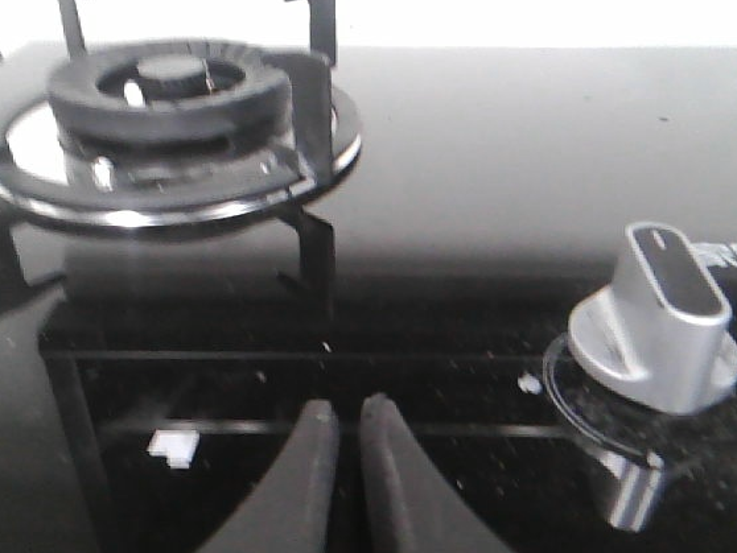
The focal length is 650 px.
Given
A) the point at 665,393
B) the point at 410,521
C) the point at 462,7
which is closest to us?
the point at 410,521

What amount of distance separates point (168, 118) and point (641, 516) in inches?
9.25

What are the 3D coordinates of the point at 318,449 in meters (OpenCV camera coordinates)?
(-0.007, 0.024, 0.092)

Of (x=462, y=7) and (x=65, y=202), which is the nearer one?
(x=65, y=202)

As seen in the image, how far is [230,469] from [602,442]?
0.097 meters

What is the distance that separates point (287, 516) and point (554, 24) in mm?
574

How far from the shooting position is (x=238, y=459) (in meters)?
0.169

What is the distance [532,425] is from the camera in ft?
0.585

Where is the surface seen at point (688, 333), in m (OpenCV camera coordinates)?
(0.075, 0.013, 0.156)

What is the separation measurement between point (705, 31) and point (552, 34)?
12.1 cm

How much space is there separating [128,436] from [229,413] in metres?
0.027

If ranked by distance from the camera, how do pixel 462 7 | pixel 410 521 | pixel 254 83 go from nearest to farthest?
pixel 410 521 < pixel 254 83 < pixel 462 7

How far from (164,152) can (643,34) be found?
1.508ft

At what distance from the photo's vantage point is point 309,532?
7.3 cm

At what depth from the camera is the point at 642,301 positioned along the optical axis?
0.169 meters

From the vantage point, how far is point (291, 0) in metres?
0.370

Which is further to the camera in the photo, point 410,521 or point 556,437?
point 556,437

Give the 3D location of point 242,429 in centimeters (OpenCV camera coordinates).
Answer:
(-3.4, 4.2, 17.7)

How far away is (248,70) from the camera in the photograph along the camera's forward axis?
0.341 m

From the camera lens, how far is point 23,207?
0.277 metres

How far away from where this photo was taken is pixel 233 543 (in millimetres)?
70

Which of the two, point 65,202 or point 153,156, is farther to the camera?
point 153,156

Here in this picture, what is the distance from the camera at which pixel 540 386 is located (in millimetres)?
191
